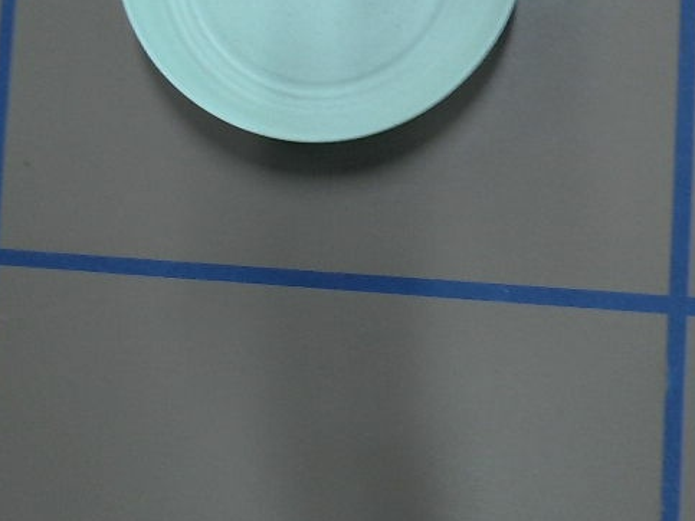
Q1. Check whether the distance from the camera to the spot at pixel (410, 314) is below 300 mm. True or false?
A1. false

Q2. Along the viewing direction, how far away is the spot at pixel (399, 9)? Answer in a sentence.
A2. The camera is 376 mm from the spot at pixel (399, 9).

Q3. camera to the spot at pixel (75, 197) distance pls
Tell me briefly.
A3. 407 mm from the camera.

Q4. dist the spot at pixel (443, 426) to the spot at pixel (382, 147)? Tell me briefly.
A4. Best guess: 165 mm.

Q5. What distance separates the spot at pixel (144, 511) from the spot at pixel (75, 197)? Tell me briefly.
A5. Looks like 194 mm.

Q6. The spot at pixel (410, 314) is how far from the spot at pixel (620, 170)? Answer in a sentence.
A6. It comes to 143 mm.

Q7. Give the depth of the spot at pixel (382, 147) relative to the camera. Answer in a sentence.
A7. It's roughly 384 mm from the lens.

